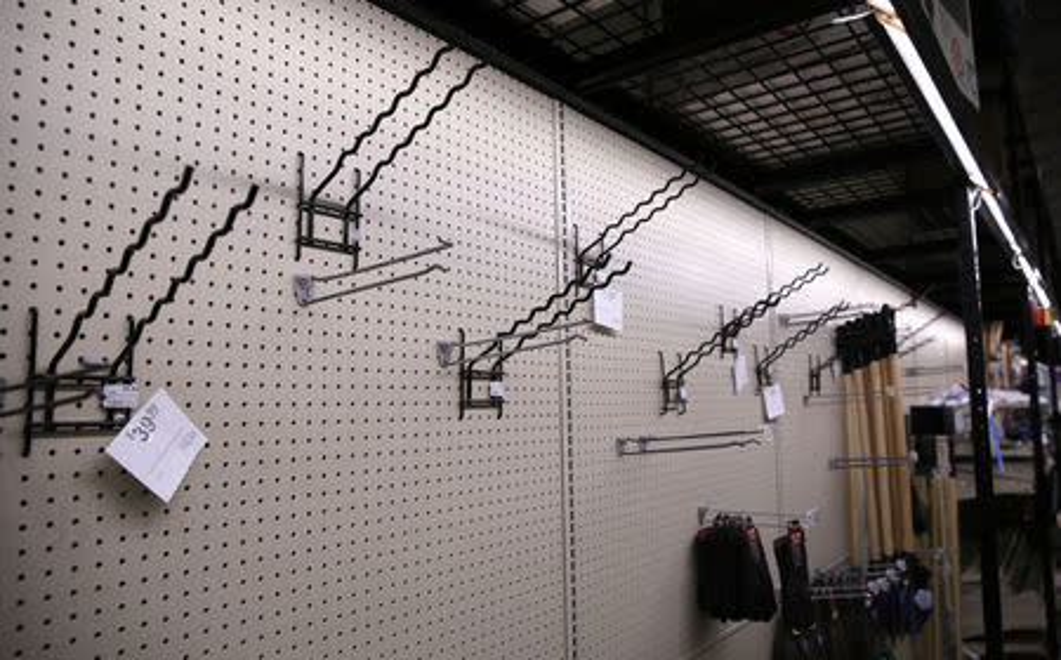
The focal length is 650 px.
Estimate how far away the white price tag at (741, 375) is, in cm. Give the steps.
Edges: (738, 353), (741, 392)
True size ≈ 16.5 cm
Apparent size = √((741 - 738)² + (392 - 353)²) = 39 px
Distance from the camera = focal length · true size / apparent size = 650 · 16.5 / 39 = 275.0 cm
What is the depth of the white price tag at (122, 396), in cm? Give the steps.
Edges: (101, 396), (139, 396)
True size ≈ 5.4 cm
Apparent size = 139 - 101 = 38 px
Distance from the camera = focal length · true size / apparent size = 650 · 5.4 / 38 = 92.4 cm
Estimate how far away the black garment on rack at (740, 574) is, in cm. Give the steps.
Edges: (734, 514), (734, 622)
True size ≈ 36.2 cm
Apparent size = 622 - 514 = 108 px
Distance from the camera = focal length · true size / apparent size = 650 · 36.2 / 108 = 217.9 cm
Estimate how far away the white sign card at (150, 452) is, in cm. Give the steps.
Edges: (187, 414), (133, 478)
True size ≈ 12.4 cm
Apparent size = √((187 - 133)² + (478 - 414)²) = 84 px
Distance from the camera = focal length · true size / apparent size = 650 · 12.4 / 84 = 96.0 cm
